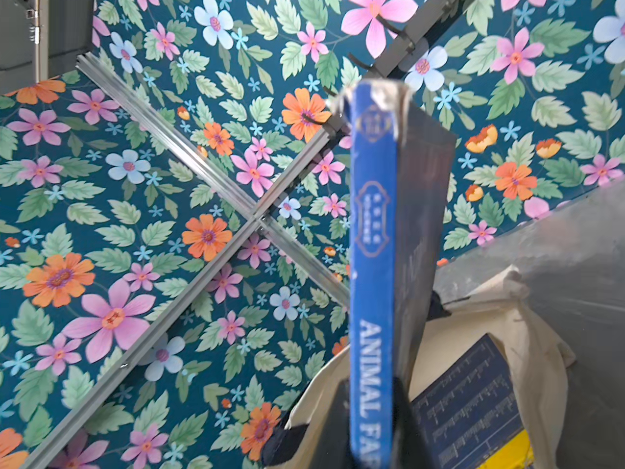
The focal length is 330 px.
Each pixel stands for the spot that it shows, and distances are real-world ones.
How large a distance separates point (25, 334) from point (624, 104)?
1.05 meters

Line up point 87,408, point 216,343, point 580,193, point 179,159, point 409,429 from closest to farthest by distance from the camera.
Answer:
point 409,429, point 580,193, point 87,408, point 216,343, point 179,159

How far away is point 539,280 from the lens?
475 millimetres

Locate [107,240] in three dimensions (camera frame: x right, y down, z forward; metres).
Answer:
(-0.432, 0.008, 0.787)

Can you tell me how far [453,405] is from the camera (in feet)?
1.34

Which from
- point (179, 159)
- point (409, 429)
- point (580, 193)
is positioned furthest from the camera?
point (179, 159)

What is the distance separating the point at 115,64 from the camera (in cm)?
82.5

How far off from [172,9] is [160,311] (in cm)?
57.9

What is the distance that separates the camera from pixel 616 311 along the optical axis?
35.1cm

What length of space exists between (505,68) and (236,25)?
482 millimetres

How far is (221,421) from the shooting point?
29.81 inches

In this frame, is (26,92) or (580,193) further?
(26,92)

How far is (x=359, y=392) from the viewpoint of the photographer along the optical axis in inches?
2.53

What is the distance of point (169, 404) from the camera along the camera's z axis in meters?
0.73

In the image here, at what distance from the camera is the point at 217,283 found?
83.7cm

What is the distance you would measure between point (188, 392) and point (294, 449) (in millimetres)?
514

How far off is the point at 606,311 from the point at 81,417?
0.82 m

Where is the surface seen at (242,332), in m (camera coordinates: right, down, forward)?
(-0.155, 0.212, 0.830)

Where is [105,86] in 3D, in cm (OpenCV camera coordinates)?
(-50.0, -34.5, 87.1)

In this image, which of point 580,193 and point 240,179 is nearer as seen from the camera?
point 580,193

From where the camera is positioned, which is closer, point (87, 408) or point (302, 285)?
point (87, 408)

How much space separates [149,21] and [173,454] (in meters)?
0.80

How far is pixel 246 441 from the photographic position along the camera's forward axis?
0.77 metres
